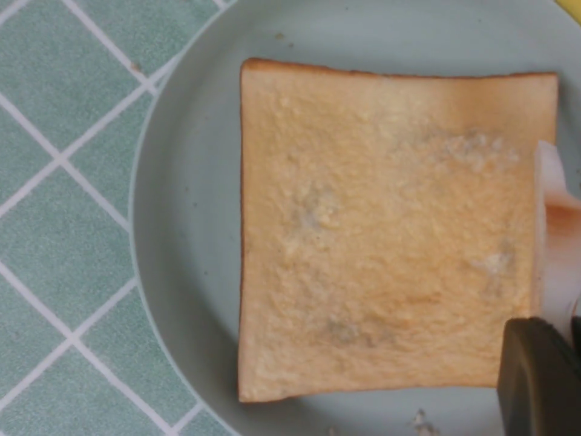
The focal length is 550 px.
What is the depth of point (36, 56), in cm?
19.4
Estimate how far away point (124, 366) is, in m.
0.196
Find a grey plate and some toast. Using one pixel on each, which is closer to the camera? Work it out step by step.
Grey plate: pixel (419, 37), depth ≈ 20.8 cm
Toast: pixel (393, 209), depth ≈ 18.1 cm
Compare the depths: 18.1 < 20.8
Closer: toast
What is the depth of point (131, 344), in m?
0.196
